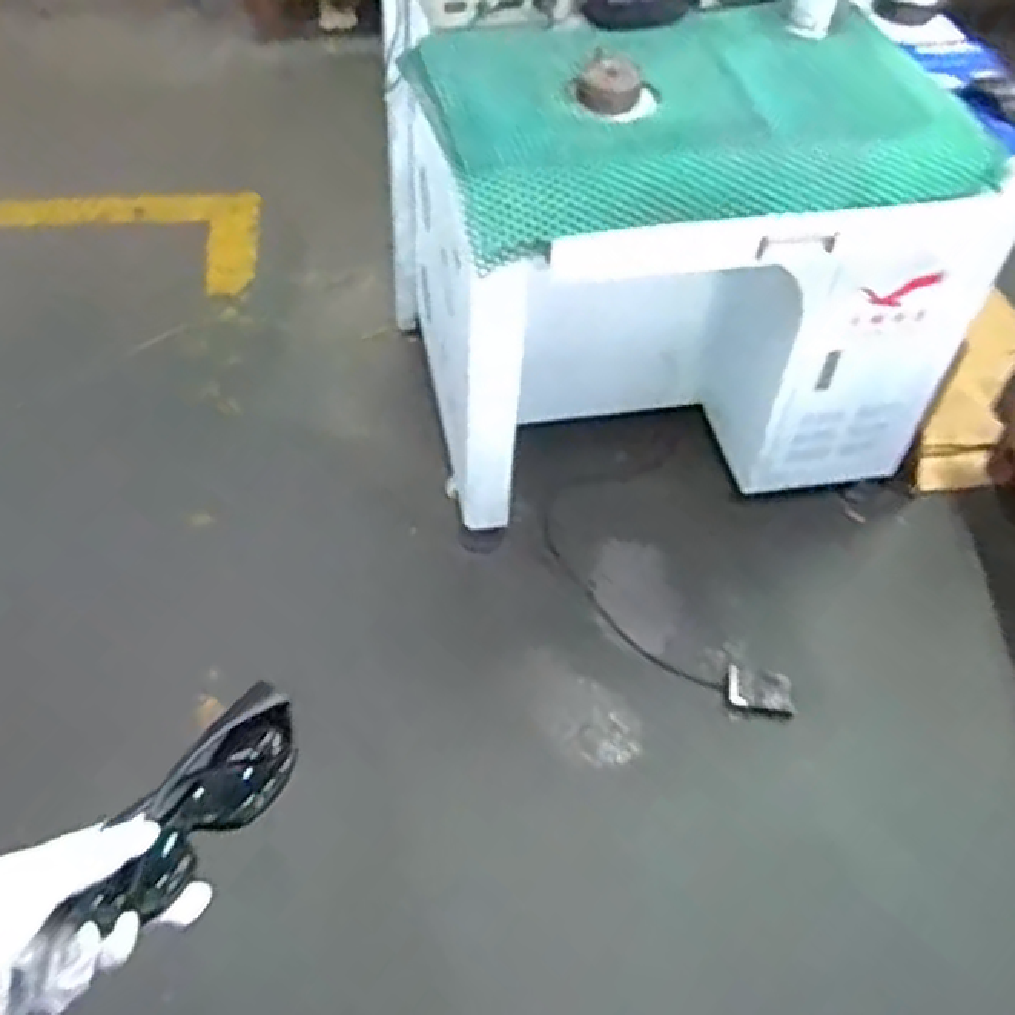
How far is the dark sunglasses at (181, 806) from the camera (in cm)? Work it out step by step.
Edge pixels: (284, 693), (56, 927)
Actual span ≈ 16.9 cm
Apparent span = √((284 − 56)² + (927 − 693)²) = 327 px
Focal length ≈ 1020 px
Depth = focal length × actual span / apparent span = 1020 × 16.9 / 327 = 52.7 cm
